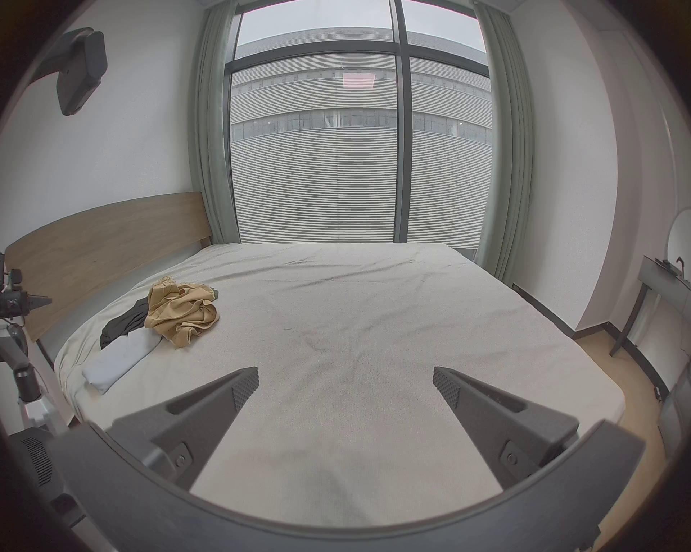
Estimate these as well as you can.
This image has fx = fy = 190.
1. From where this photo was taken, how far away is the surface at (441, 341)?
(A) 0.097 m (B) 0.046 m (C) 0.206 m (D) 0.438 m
(D) 0.438 m
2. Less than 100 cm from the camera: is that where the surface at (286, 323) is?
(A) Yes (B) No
(A) Yes
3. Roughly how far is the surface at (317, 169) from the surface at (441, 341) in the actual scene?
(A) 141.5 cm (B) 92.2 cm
(A) 141.5 cm
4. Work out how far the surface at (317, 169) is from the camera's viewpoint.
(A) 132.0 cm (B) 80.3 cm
(A) 132.0 cm
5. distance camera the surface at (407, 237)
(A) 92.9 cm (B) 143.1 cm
(B) 143.1 cm
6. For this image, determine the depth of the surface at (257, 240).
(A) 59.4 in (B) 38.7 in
(A) 59.4 in
